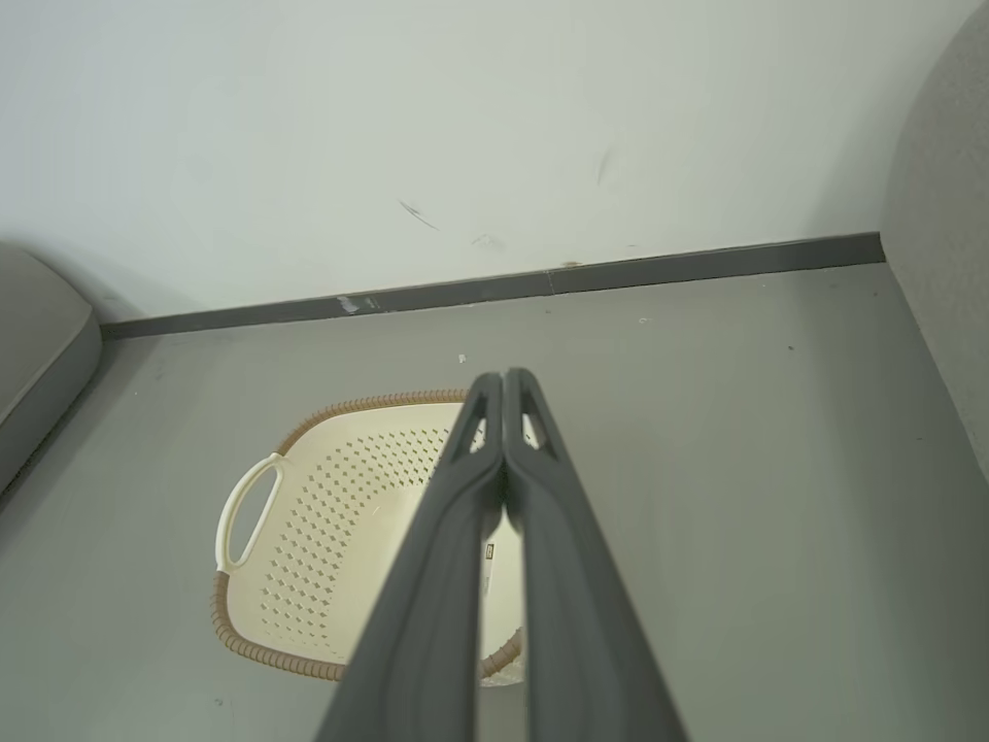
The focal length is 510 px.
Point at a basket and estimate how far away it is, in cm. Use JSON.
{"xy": [350, 462], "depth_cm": 53.9}
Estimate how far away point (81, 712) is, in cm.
53.3
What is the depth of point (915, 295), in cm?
40.0
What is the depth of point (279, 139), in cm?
61.3
